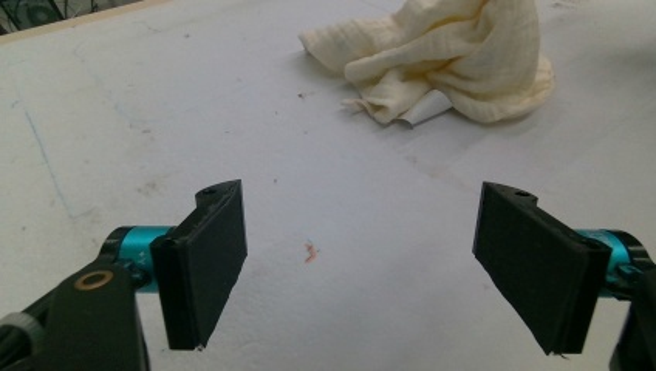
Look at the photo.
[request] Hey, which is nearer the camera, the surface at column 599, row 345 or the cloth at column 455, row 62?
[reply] The surface at column 599, row 345
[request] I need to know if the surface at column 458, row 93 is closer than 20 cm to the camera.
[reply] No
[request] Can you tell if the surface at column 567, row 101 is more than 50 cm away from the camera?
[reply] No
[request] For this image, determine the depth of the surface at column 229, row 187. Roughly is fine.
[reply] 10 cm
